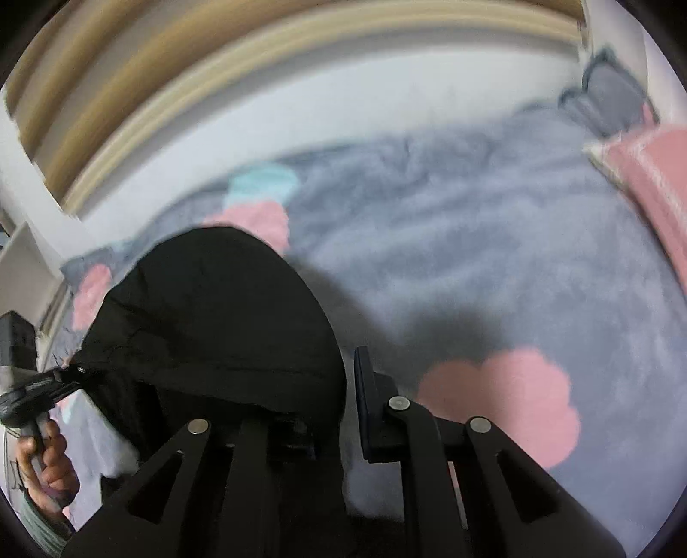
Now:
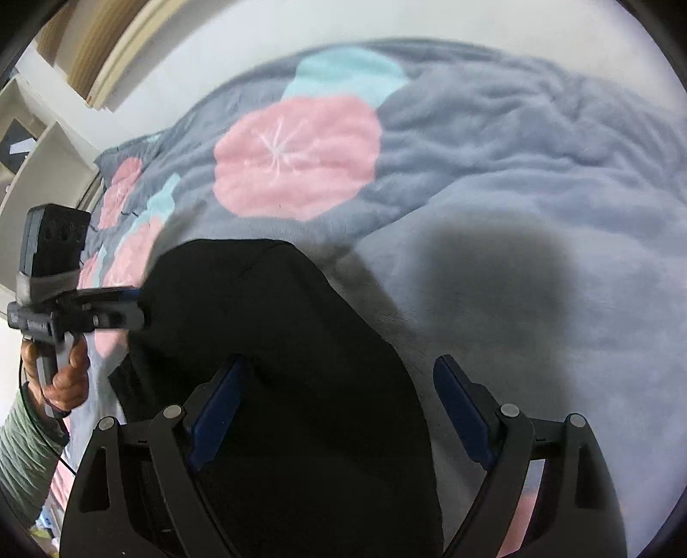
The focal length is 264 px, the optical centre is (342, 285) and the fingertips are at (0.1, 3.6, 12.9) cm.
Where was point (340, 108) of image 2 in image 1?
[263, 210]
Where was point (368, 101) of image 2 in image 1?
[278, 201]
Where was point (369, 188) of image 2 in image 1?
[287, 251]
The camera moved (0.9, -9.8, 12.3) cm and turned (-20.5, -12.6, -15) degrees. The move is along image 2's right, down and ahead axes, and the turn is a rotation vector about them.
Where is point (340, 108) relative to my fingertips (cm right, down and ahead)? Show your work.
Match in image 1: (263, 210)
Lens distortion: too large to triangulate
Depth ≈ 21.1 cm
Right of the camera ≈ -0.2 cm
Down from the camera ≈ -16.8 cm
Offset = (right, down, depth) − fingertips = (-0.2, -16.8, 21.1) − (0.1, 3.6, 12.9) = (-0.3, -20.4, 8.2) cm
Between the fingers? no
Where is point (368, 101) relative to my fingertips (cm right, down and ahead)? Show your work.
Match in image 1: (278, 201)
Lens distortion: too large to triangulate
Depth ≈ 20.1 cm
Right of the camera ≈ 2.3 cm
Down from the camera ≈ -17.1 cm
Offset = (right, down, depth) − fingertips = (2.3, -17.1, 20.1) − (0.1, 3.6, 12.9) = (2.2, -20.7, 7.2) cm
Between the fingers? no
